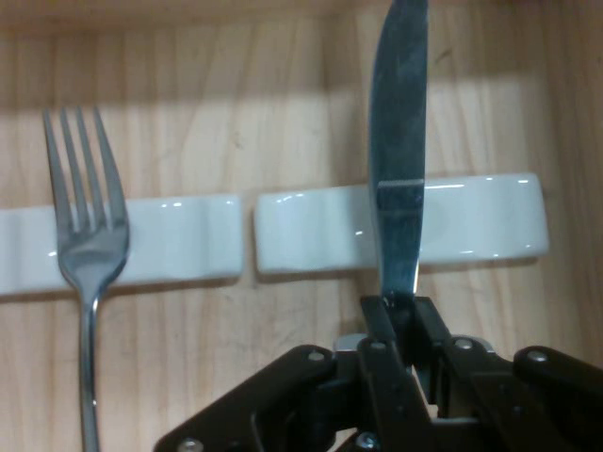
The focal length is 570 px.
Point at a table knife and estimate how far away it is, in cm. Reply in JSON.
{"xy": [399, 188], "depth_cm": 17.9}
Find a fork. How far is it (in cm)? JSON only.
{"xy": [88, 227], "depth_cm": 22.3}
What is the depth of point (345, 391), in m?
0.132
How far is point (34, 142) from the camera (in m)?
0.242
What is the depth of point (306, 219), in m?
0.224
